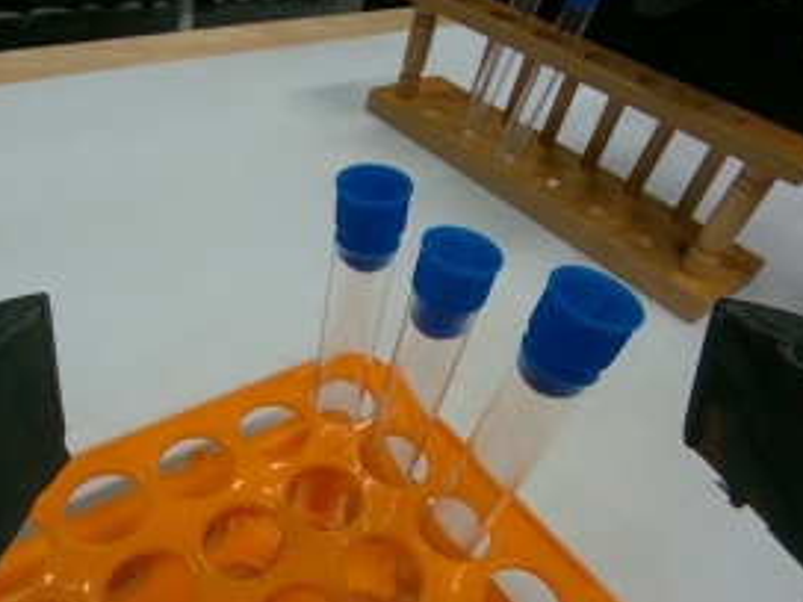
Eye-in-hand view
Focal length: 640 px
Q1. From the camera's view, compared with the wooden tube rack at column 671, row 255, is the blue-capped test tube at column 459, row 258 right or left?
A1. Left.

Q2. Moving the blue cap at column 588, row 314 horizontally to reach the blue-capped test tube: right or left?
A2. Left.

Q3. Is the wooden tube rack at column 671, row 255 closer to the camera than the blue cap at column 588, row 314? Answer closer if so, farther if not.
A3. Farther.

Q4. Relative to the camera, is the wooden tube rack at column 671, row 255 closer or farther than the blue-capped test tube?
A4. Farther.

Q5. Is the blue cap at column 588, row 314 more than 3 centimetres wide from edge to edge?
A5. No.

